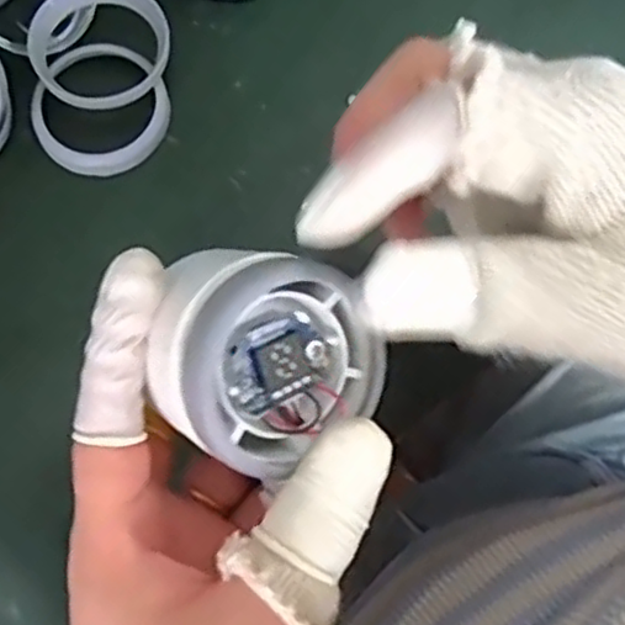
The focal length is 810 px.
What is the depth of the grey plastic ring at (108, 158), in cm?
35.2
